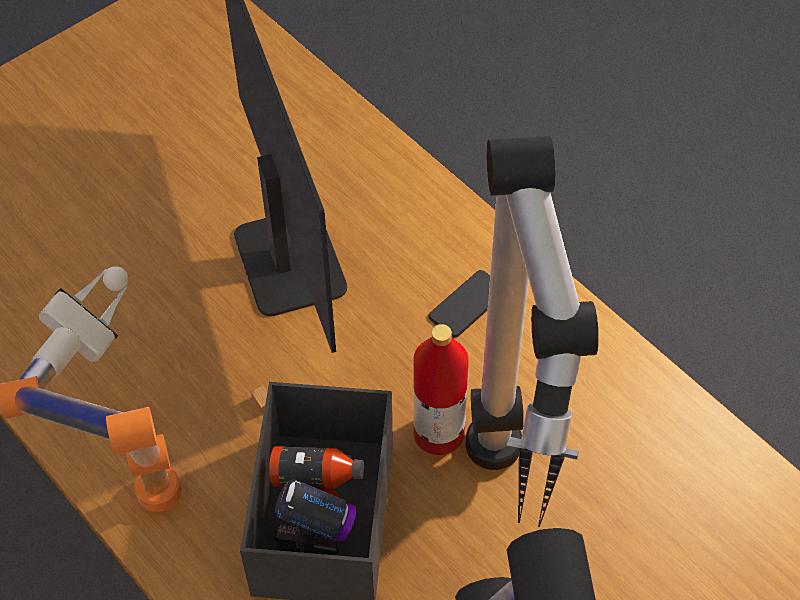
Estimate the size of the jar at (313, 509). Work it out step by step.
Actual span ≈ 12.1 cm
Edge pixels: (279, 495), (352, 525)
Span in the image = √((352 - 279)² + (525 - 495)²) = 79 px
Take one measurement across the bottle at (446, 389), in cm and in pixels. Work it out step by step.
Actual span ≈ 8.5 cm
Edge pixels: (413, 389), (466, 389)
Span in the image = 466 - 413 = 53 px
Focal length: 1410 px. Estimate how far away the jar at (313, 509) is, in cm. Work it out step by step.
Distance from the camera = focal length · actual span / span in the image = 1410 · 12.1 / 79 = 216.0 cm
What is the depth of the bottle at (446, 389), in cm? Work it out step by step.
Distance from the camera = focal length · actual span / span in the image = 1410 · 8.5 / 53 = 226.1 cm
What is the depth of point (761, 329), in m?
3.440
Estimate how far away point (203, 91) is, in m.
2.899
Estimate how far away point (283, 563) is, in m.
2.148
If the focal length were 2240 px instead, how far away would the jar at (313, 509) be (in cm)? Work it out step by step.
Distance from the camera = focal length · actual span / span in the image = 2240 · 12.1 / 79 = 343.1 cm
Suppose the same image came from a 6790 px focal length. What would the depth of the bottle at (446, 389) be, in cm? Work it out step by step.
Distance from the camera = focal length · actual span / span in the image = 6790 · 8.5 / 53 = 1089.0 cm
